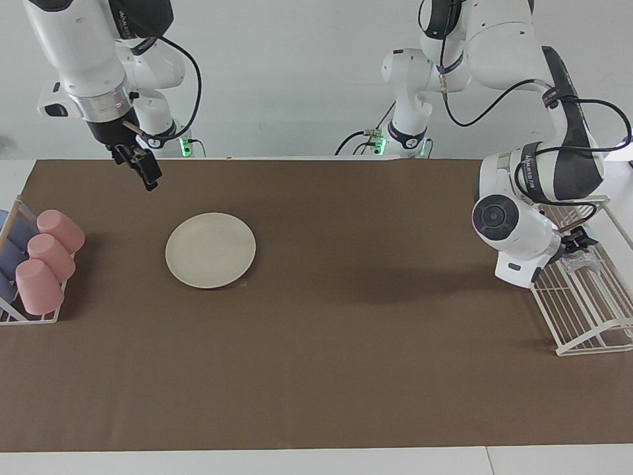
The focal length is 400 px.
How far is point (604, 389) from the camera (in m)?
0.87
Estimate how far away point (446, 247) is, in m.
1.07
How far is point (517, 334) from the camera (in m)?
0.93
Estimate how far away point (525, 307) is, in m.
0.97
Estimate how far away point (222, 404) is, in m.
0.83
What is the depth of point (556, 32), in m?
1.60
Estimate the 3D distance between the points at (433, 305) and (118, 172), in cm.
95.3
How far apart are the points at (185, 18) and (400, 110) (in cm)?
87.2
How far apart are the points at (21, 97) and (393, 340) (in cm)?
180.9
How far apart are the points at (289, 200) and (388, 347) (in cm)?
48.1
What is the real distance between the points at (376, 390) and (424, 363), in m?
0.13
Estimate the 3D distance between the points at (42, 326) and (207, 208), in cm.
48.9
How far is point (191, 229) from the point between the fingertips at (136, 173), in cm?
33.3
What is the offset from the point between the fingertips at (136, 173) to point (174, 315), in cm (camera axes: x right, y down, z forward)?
2.0, 29.9, 19.0
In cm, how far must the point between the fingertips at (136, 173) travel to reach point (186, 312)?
35.5
